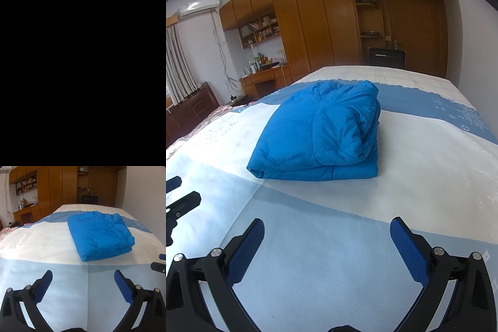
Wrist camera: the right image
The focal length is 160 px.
What is the depth value of the spot at (313,56)?
Answer:
Looks like 180.1 cm.
What is the depth value of the spot at (405,152)?
Answer:
Looks like 30.1 cm.
What is the depth value of the spot at (369,114)?
Answer:
Looks like 27.2 cm.
